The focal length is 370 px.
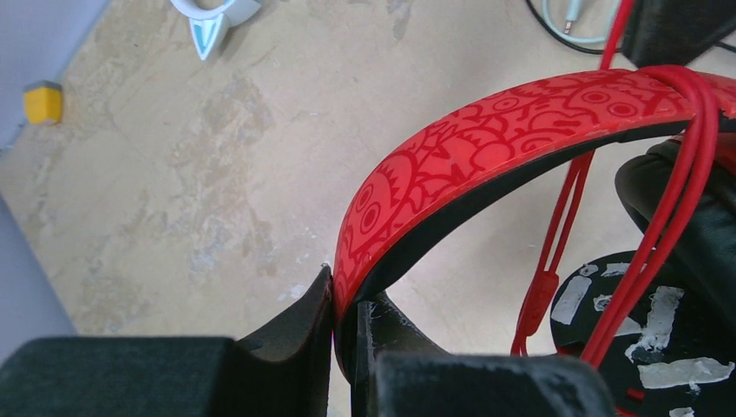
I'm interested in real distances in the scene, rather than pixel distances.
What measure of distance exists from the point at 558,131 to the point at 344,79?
31.2 cm

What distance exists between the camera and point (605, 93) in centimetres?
8.8

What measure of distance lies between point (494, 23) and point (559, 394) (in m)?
0.352

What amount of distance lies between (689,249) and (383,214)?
0.096 meters

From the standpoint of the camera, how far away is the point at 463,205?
9.4 centimetres

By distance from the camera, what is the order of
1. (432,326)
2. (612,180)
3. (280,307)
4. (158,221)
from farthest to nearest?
(158,221)
(280,307)
(432,326)
(612,180)

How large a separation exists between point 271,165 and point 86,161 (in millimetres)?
283

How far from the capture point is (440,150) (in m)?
0.098

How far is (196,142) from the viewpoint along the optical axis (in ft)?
1.387

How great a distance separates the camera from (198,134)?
42.3 cm

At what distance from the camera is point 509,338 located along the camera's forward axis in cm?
31.2

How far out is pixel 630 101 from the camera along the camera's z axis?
0.278ft

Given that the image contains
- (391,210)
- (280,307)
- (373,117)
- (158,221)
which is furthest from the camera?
(158,221)

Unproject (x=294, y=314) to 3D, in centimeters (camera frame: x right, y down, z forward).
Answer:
(-2.1, 2.7, 9.7)

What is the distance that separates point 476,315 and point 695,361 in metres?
0.187

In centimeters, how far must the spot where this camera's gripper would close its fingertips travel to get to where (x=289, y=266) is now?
24.7

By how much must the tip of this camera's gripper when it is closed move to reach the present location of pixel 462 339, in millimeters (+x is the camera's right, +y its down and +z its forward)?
(85, 86, 177)

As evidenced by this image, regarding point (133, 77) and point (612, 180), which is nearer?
point (612, 180)

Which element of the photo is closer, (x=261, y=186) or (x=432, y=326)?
(x=432, y=326)

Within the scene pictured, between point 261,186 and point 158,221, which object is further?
point 158,221

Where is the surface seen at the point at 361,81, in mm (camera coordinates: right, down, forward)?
(-12, -126, 361)

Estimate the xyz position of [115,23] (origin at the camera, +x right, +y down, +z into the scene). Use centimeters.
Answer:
(-32.9, -23.9, 47.0)

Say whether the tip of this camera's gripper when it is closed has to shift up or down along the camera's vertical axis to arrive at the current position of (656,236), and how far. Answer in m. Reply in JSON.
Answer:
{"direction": "up", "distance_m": 0.018}

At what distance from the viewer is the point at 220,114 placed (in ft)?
1.355

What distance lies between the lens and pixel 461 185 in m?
0.088

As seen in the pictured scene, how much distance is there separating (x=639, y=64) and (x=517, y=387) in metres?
0.117

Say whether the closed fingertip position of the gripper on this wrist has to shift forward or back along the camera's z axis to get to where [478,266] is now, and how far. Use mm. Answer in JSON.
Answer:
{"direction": "forward", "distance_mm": 174}
